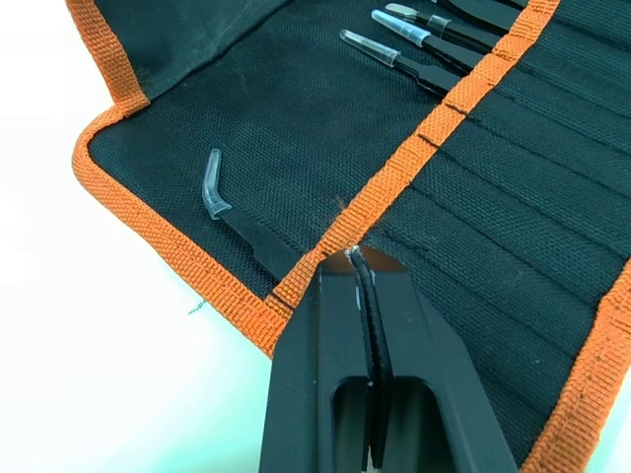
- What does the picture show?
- A dark gripper is over a black fabric tool roll with orange trim, which holds several slim tools with covered tips on a white surface.
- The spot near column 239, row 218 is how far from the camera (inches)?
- 5 inches
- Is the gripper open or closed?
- The gripper is closed, with its fingers together.
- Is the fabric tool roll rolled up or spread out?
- Spread out
